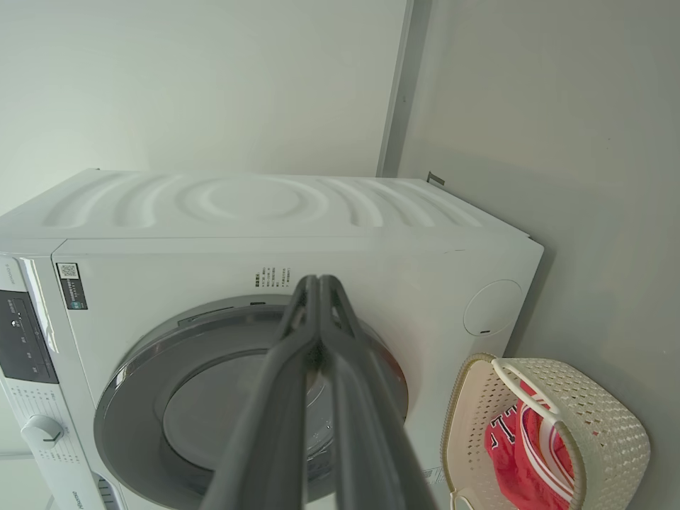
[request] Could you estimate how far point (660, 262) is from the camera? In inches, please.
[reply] 17.3 inches.
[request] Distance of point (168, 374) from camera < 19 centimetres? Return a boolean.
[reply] false
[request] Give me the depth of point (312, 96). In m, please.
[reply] It's about 0.906 metres away.
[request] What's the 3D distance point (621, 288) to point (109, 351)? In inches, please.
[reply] Estimated: 27.3 inches.
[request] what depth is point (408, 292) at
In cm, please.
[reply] Roughly 49.6 centimetres.
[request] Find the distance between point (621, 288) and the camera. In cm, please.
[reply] That's 48.4 centimetres.
